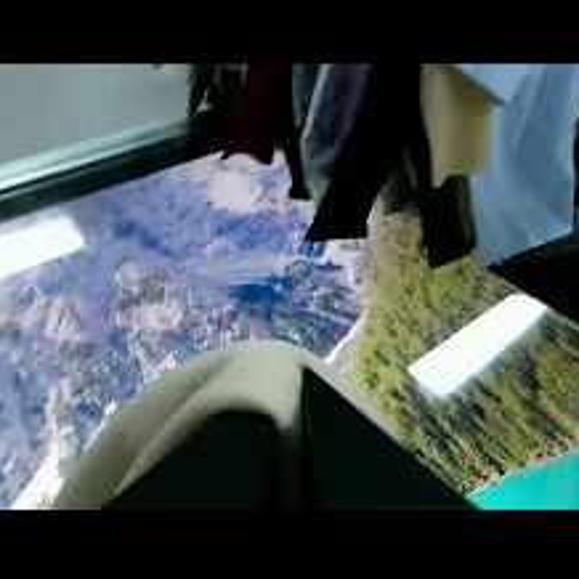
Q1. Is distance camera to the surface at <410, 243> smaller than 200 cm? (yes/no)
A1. Yes.

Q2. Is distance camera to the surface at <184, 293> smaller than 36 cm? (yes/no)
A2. No.

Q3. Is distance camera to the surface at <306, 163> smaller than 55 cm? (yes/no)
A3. No.

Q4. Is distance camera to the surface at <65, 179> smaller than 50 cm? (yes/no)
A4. No.

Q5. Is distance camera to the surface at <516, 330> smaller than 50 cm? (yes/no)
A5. No.

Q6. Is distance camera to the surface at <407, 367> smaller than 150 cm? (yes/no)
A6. Yes.

